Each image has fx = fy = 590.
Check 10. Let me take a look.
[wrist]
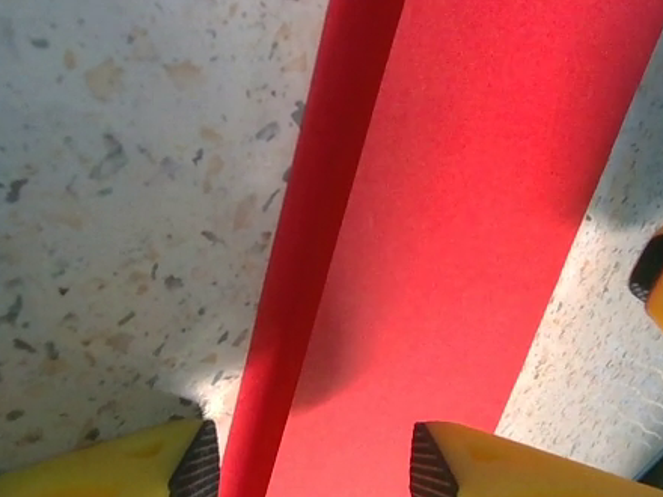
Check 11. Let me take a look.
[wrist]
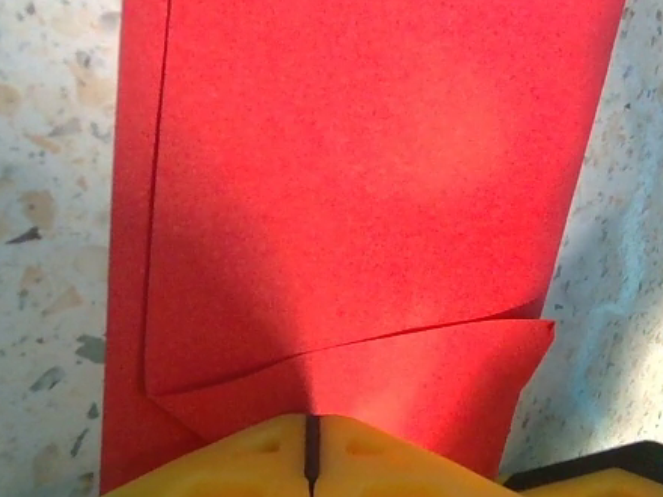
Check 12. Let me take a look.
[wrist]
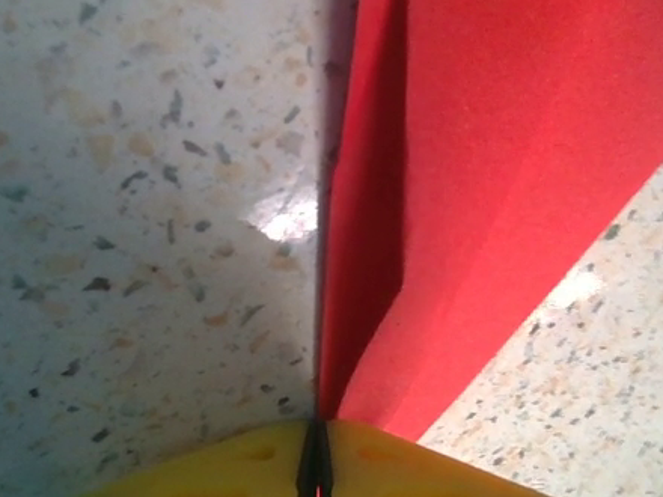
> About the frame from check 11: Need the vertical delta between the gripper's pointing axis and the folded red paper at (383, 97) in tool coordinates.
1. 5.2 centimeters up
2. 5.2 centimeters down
1. 5.2 centimeters up
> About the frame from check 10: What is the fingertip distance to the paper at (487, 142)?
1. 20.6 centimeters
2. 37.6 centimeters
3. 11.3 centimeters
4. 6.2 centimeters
4. 6.2 centimeters
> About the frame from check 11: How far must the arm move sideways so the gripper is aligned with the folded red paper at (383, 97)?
0.9 centimeters to the right
